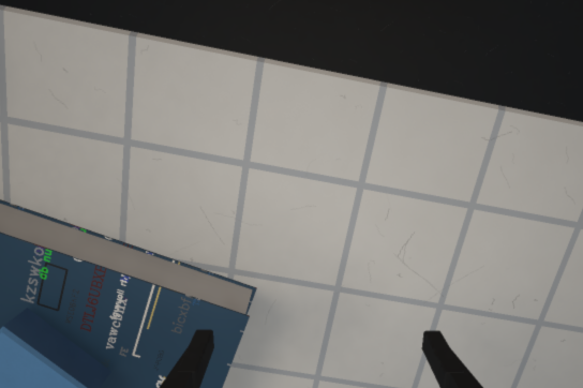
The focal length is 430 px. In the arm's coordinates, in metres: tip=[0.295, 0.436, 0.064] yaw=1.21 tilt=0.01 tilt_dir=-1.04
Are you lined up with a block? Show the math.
Block: at (34, 374)
Going straight down, the gripper lands at: (315, 281)
Error right in the picture ≈ -0.121 m
Error up in the picture ≈ -0.022 m
Picture right, in the arm's axes = (cos(yaw), sin(yaw)) = (cos(1.21), sin(1.21)) = (0.353, 0.936)
Picture up, in the arm's axes = (-sin(yaw), cos(yaw)) = (-0.936, 0.353)
Move = error right × picture right + error up × picture up = -0.121 × (0.353, 0.936) + (-0.022) × (-0.936, 0.353) = (-0.022, -0.121) m
New position = tip + move = (0.295, 0.436) + (-0.022, -0.121) = (0.273, 0.315) m
Length of the move = √((-0.022)² + (-0.121)²) = 0.123 m
Lined up (within 0.02 m)? 0.123 ≥ 0.02, so no
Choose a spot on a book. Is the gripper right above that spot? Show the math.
Book: at (105, 319)
Going straight down, the gripper lands at: (315, 281)
Error right in the picture ≈ -0.097 m
Error up in the picture ≈ -0.007 m
Picture right, in the arm's axes = (cos(yaw), sin(yaw)) = (cos(1.21), sin(1.21)) = (0.353, 0.936)
Picture up, in the arm's axes = (-sin(yaw), cos(yaw)) = (-0.936, 0.353)
Move = error right × picture right + error up × picture up = -0.097 × (0.353, 0.936) + (-0.007) × (-0.936, 0.353) = (-0.028, -0.093) m
New position = tip + move = (0.295, 0.436) + (-0.028, -0.093) = (0.267, 0.343) m
Length of the move = √((-0.028)² + (-0.093)²) = 0.097 m
Lined up (within 0.02 m)? 0.097 ≥ 0.02, so no
